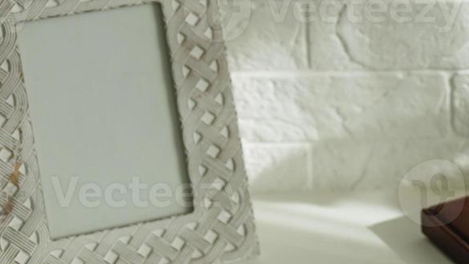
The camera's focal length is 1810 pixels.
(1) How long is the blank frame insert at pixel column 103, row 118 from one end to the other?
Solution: 0.14m
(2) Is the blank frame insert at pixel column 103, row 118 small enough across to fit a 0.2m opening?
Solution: Yes
